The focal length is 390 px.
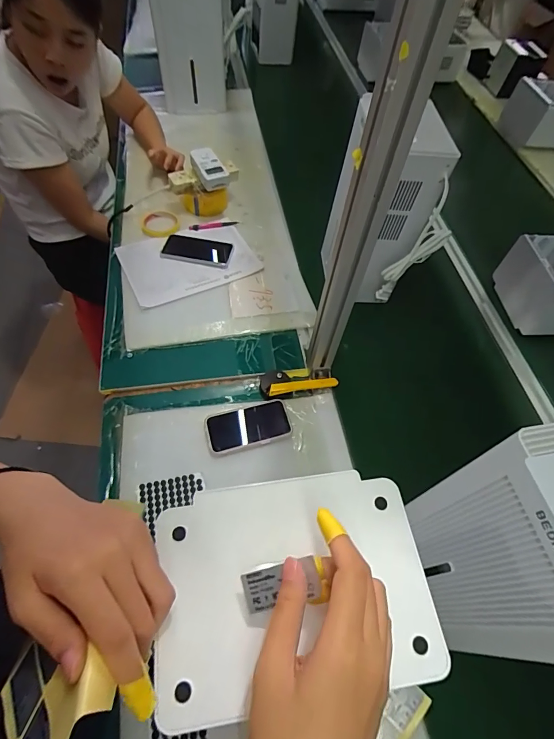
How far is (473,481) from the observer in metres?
0.44

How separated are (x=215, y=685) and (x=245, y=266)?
0.81 meters

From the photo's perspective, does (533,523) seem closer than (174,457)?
Yes

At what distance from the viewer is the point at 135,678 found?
20.9 centimetres

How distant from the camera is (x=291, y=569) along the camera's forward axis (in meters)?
0.25

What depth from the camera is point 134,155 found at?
1.30 metres

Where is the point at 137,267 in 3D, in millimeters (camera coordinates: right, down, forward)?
(-322, -234, 908)

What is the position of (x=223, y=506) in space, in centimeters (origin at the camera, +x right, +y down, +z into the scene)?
(-4.2, 10.7, 30.8)

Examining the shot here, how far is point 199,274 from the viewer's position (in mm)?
910

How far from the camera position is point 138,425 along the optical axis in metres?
0.71

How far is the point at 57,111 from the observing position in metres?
0.90

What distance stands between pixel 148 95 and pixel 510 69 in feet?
4.46

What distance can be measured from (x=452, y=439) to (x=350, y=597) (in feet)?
2.54

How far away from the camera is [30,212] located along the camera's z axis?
106.5 centimetres

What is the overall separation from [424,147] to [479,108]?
1.17 metres

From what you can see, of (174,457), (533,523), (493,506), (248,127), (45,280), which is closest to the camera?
(533,523)

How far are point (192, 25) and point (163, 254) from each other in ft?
2.39

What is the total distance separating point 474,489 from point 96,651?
388mm

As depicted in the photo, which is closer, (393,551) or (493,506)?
(393,551)

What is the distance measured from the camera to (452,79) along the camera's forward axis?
5.290 feet

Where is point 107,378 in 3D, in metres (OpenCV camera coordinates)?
(-0.326, 0.017, 0.760)

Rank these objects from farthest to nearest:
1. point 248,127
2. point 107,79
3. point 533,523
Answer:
point 248,127 → point 107,79 → point 533,523

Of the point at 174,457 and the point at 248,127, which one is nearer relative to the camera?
the point at 174,457
